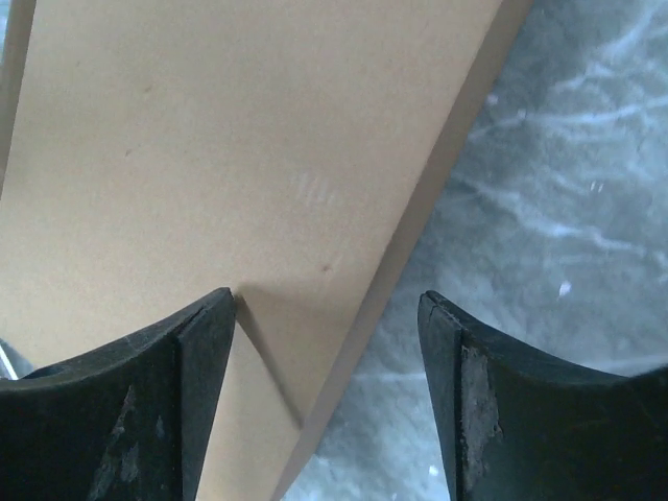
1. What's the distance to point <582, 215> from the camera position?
About 16.4 centimeters.
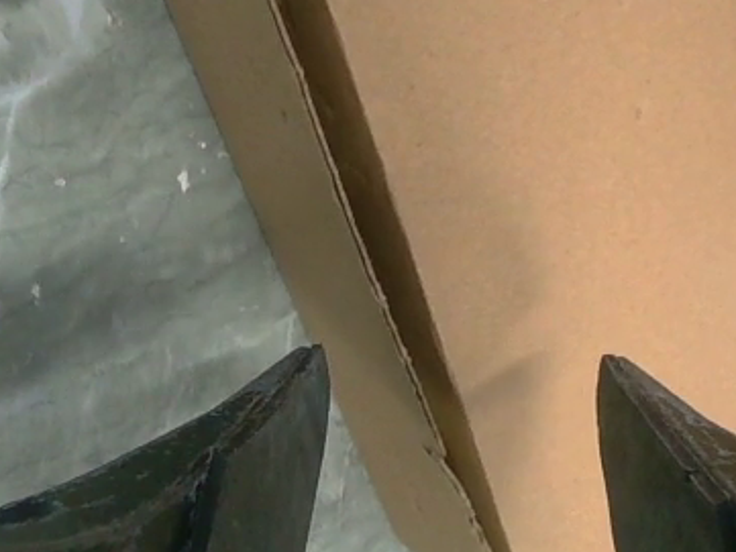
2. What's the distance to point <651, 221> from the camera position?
About 18.4 centimeters.
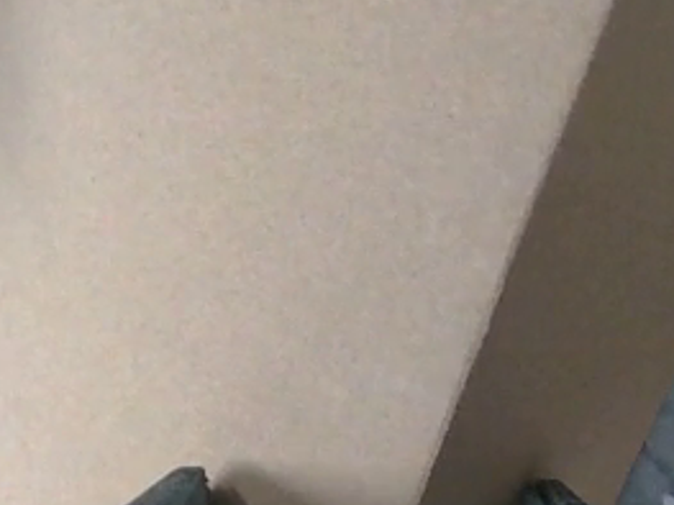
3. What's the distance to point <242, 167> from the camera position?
About 14.3 centimeters.
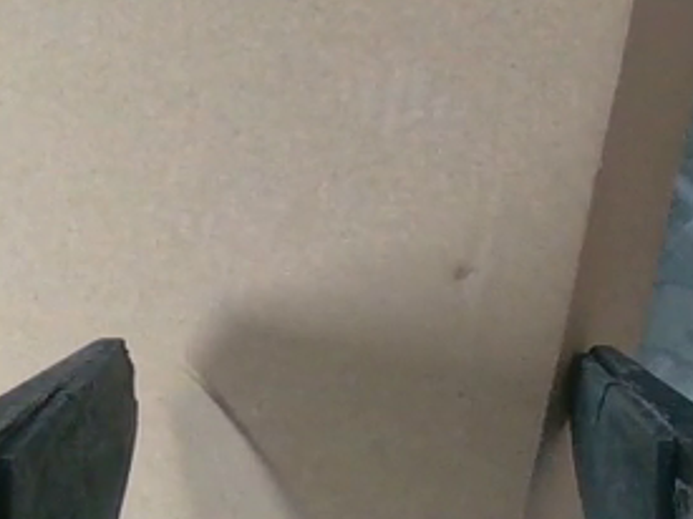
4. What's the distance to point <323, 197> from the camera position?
About 14.6 centimeters.
